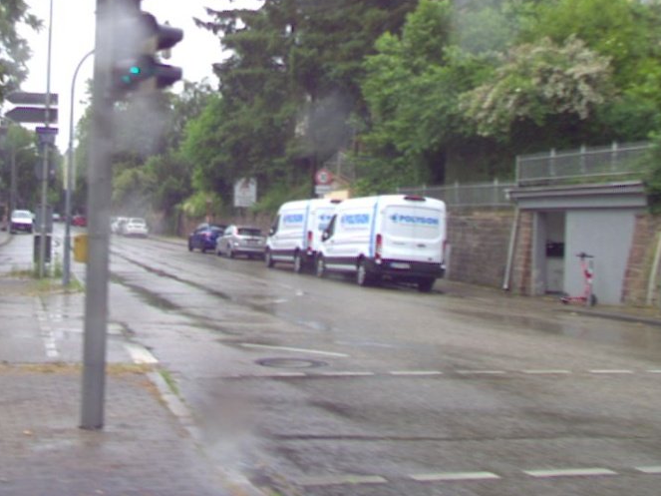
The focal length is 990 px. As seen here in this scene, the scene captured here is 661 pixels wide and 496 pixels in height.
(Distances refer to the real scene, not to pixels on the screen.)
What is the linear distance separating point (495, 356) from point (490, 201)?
20.0 metres

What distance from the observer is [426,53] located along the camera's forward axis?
117 ft

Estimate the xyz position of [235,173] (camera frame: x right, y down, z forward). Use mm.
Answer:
(-4554, -3462, 47476)

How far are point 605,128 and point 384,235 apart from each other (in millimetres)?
7934

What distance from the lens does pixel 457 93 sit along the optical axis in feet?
106

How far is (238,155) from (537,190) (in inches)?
1121

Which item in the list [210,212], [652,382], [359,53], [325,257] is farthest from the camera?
[210,212]

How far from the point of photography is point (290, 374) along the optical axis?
1022 centimetres

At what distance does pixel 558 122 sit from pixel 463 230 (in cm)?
433

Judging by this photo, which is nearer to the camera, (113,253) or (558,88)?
(113,253)

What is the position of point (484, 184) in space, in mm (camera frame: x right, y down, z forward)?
(4565, -1932, 32287)

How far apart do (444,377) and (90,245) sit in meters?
4.68

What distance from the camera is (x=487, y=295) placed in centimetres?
2908

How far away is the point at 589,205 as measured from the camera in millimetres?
25683

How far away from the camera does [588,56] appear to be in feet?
98.6

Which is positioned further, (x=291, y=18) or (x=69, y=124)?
(x=291, y=18)

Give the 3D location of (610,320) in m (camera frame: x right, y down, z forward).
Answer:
(5.41, 1.38, 21.47)

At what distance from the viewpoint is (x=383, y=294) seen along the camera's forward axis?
26989 mm

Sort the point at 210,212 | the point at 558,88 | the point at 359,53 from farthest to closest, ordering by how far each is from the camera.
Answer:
the point at 210,212 > the point at 359,53 > the point at 558,88

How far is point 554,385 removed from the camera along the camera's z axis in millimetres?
10029

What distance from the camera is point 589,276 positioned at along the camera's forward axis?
82.7 feet

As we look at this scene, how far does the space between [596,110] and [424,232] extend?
21.2 ft
